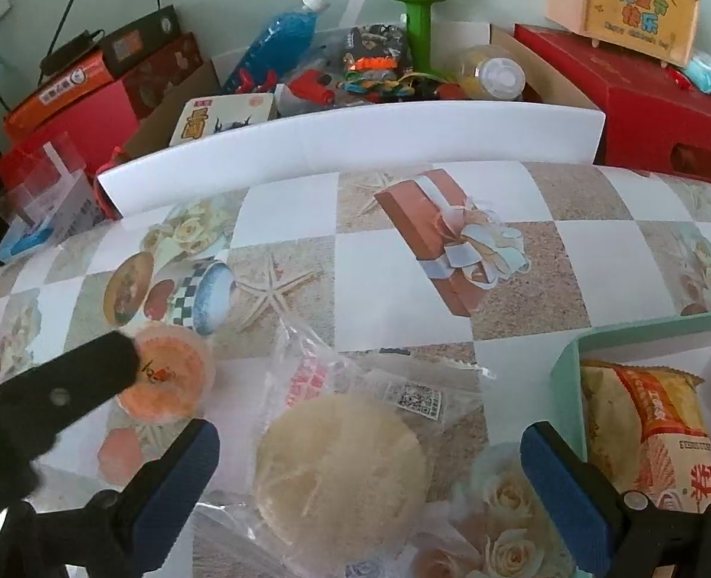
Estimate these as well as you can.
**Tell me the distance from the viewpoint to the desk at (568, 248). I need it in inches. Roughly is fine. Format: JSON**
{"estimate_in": 7}

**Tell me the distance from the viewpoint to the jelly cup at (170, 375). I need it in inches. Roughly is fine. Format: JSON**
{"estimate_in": 5}

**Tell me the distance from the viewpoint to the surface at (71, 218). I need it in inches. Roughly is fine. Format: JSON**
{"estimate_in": 13}

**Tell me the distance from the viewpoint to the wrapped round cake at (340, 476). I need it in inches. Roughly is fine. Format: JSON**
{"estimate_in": 4}

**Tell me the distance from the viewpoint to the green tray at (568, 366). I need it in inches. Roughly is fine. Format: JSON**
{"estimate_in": 4}

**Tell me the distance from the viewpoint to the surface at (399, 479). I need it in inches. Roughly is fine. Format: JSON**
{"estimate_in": 4}

